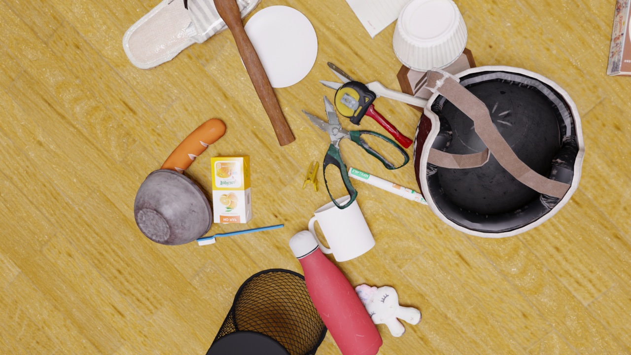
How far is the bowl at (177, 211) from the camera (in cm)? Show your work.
Edge pixels: (133, 207), (211, 208)
Physical size parallel to the image plane ≈ 13.4 cm
Apparent size = √((211 − 133)² + (208 − 207)²) = 78 px
Focal length ≈ 450 px
Depth = focal length × physical size ÷ apparent size = 450 × 13.4 ÷ 78 = 77.3 cm
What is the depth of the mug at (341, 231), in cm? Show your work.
Edge pixels: (328, 203), (353, 258)
Physical size parallel to the image plane ≈ 10.5 cm
Apparent size = √((353 − 328)² + (258 − 203)²) = 60 px
Depth = focal length × physical size ÷ apparent size = 450 × 10.5 ÷ 60 = 78.8 cm
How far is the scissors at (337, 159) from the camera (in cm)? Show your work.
Edge pixels: (302, 111), (408, 160)
Physical size parallel to the image plane ≈ 19.5 cm
Apparent size = √((408 − 302)² + (160 − 111)²) = 117 px
Depth = focal length × physical size ÷ apparent size = 450 × 19.5 ÷ 117 = 75.0 cm
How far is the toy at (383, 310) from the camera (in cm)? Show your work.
Edge pixels: (355, 287), (405, 331)
Physical size parallel to the image plane ≈ 11.6 cm
Apparent size = √((405 − 355)² + (331 − 287)²) = 67 px
Depth = focal length × physical size ÷ apparent size = 450 × 11.6 ÷ 67 = 77.9 cm
